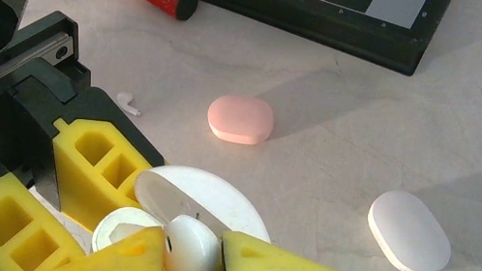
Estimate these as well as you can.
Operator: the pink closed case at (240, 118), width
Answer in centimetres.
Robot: 5.9 centimetres
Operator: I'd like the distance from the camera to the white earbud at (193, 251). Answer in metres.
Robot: 0.082 metres
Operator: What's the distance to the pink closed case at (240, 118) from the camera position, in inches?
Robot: 13.4 inches
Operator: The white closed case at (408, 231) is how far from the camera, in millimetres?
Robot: 268 millimetres
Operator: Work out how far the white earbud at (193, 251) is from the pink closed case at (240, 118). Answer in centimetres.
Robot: 26.2 centimetres
